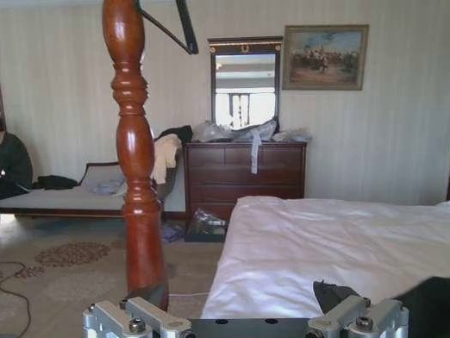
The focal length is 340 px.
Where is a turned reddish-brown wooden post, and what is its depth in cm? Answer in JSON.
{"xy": [122, 21], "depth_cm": 64.5}
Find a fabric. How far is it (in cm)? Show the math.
Pixel: (9, 155)
Opposite edges: (4, 173), (25, 146)
Size in pixels = √((25 − 4)² + (173 − 146)²) = 34 px
Physical size ≈ 31.9 cm
Depth = focal length × physical size / size in pixels = 340 × 31.9 / 34 = 319.0 cm
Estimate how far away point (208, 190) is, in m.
3.354
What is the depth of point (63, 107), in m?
3.794
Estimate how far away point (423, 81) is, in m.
3.402
